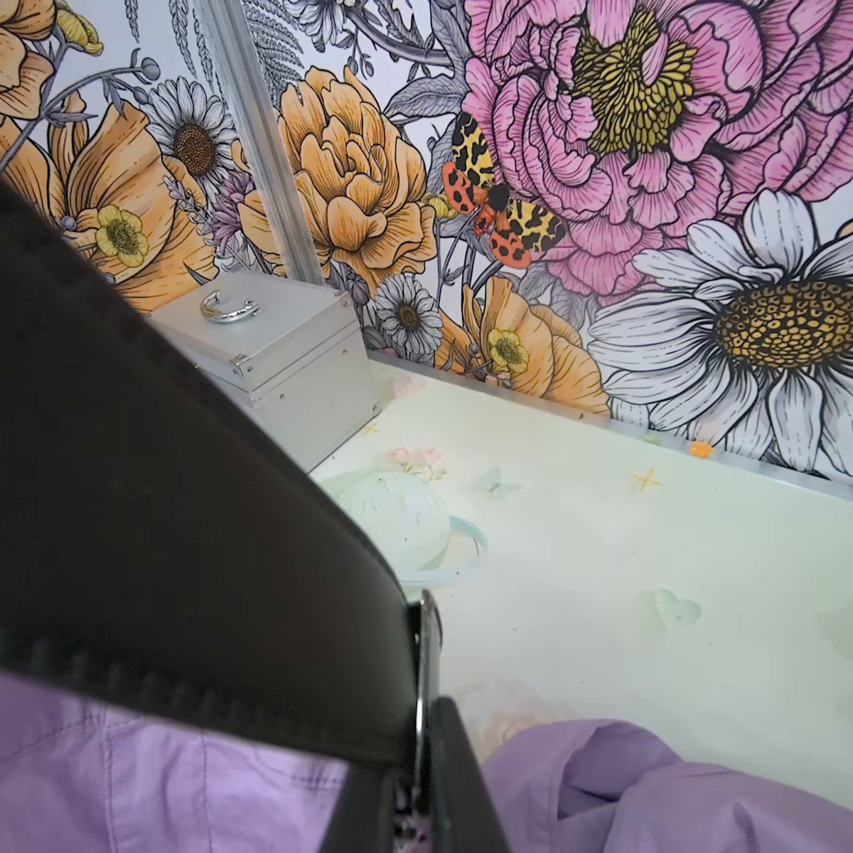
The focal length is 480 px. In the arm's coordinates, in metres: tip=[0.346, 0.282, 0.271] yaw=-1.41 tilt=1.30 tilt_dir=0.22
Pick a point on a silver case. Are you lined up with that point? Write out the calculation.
Silver case: at (274, 347)
Spot straight below the gripper: below the picture
Gap right in the picture: about -0.174 m
Gap up in the picture: about 0.387 m
Picture right, in the arm's axes = (cos(yaw), sin(yaw)) = (cos(-1.41), sin(-1.41)) = (0.160, -0.987)
Picture up, in the arm's axes = (-sin(yaw), cos(yaw)) = (0.987, 0.160)
Move = gap right * picture right + gap up * picture up = -0.174 * (0.160, -0.987) + 0.387 * (0.987, 0.160) = (0.354, 0.234) m
Goal = tip + move = (0.346, 0.282) + (0.354, 0.234) = (0.700, 0.516) m
Distance to move = sqrt(0.354^2 + 0.234^2) = 0.424 m
Lined up (within 0.02 m)? 0.424 >= 0.02, so no
